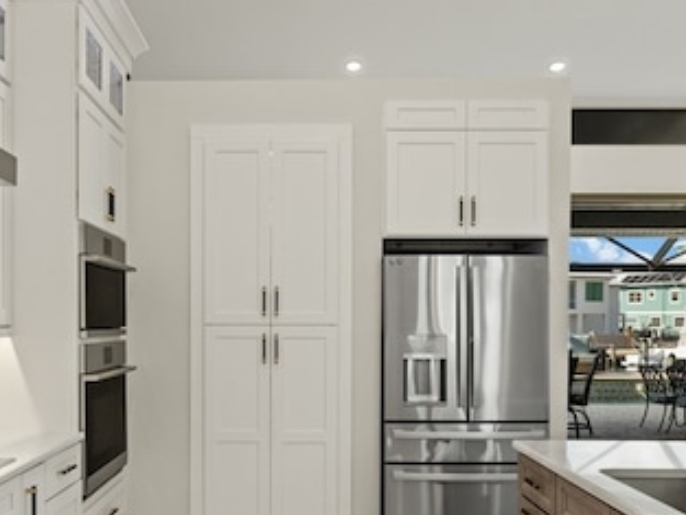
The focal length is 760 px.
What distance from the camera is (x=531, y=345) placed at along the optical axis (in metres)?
4.28

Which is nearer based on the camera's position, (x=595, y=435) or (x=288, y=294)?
(x=288, y=294)

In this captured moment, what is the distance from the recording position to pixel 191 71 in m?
5.98

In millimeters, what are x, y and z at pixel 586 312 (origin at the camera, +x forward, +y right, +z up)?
(10108, 3135, -738)

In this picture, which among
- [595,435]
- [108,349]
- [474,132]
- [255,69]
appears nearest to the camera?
[108,349]

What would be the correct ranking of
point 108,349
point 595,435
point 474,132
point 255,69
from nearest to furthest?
point 108,349, point 474,132, point 255,69, point 595,435

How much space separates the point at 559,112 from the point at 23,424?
334 cm

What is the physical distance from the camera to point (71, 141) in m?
3.36

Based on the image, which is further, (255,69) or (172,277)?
(255,69)

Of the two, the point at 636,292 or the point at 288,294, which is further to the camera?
the point at 636,292

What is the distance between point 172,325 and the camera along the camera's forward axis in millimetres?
4289

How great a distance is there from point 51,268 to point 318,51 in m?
2.97

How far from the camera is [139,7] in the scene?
4.87 metres

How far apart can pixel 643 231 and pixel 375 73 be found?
4.82 meters

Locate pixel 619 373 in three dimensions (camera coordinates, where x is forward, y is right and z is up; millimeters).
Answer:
(10354, 3671, -1576)

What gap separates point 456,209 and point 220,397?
1.71 m

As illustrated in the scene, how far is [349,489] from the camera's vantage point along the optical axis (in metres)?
4.24

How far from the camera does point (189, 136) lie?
14.4ft

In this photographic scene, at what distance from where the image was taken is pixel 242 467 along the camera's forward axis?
420 cm

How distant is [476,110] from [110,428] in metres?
2.65

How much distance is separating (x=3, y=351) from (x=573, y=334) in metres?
7.87

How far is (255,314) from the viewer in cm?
427

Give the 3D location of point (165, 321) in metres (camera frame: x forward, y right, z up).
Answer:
(4.29, -1.02, -0.37)
